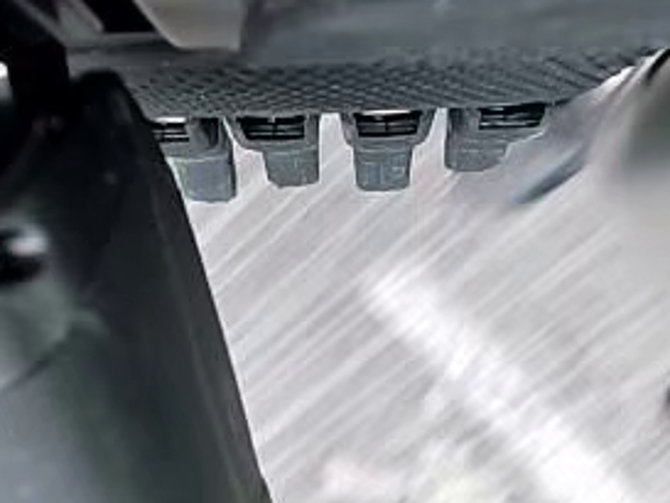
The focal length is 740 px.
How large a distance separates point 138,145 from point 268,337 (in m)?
0.602

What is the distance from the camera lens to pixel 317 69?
0.279 ft

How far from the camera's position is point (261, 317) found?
25.88 inches

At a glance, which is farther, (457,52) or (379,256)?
(379,256)

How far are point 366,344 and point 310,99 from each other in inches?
21.93

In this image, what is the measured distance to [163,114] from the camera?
0.100 meters

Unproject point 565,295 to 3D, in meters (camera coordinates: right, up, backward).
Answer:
(0.188, -0.037, -0.607)

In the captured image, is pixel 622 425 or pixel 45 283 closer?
pixel 45 283

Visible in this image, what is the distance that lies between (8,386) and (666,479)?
0.659m

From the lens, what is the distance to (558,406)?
61.8cm

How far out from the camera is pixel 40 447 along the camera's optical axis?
51mm

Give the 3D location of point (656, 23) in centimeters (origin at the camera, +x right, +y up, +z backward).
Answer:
(2.9, 2.0, -7.0)

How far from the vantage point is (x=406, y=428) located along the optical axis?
0.645m

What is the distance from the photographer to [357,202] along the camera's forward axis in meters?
0.630

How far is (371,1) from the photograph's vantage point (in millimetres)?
65

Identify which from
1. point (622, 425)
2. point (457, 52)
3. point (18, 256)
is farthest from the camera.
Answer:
point (622, 425)

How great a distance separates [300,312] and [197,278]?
58.3cm

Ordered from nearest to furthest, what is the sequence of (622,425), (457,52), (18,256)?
(18,256) < (457,52) < (622,425)

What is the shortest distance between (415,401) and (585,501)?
169mm

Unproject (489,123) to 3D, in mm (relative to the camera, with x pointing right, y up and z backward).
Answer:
(25, 20, -122)

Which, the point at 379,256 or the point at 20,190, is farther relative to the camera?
the point at 379,256

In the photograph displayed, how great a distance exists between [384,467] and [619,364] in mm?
220

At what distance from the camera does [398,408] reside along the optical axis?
0.644m
